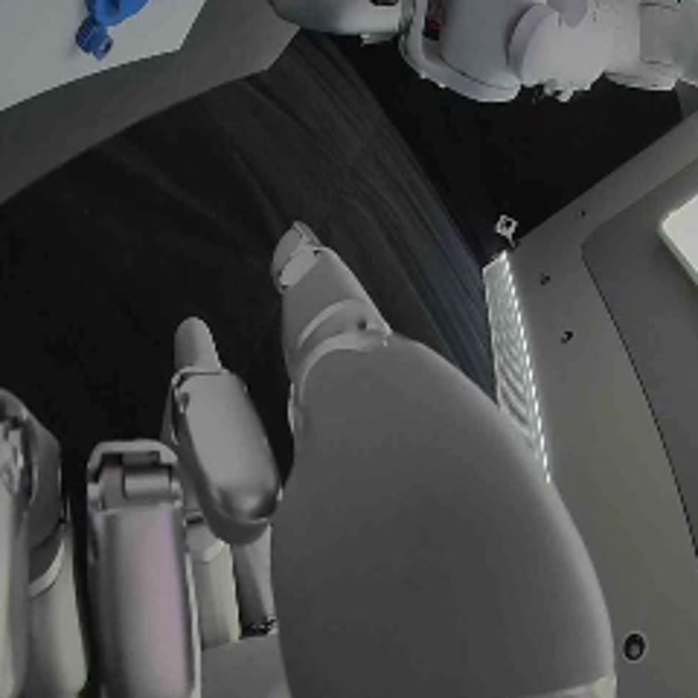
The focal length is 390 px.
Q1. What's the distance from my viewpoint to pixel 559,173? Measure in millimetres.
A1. around 2819 mm

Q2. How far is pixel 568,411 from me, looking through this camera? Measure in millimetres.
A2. around 1863 mm

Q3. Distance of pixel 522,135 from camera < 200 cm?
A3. no

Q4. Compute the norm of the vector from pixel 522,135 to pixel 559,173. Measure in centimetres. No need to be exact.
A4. around 40 cm

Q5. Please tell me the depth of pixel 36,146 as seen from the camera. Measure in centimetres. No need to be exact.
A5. around 25 cm

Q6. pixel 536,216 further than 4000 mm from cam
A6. no

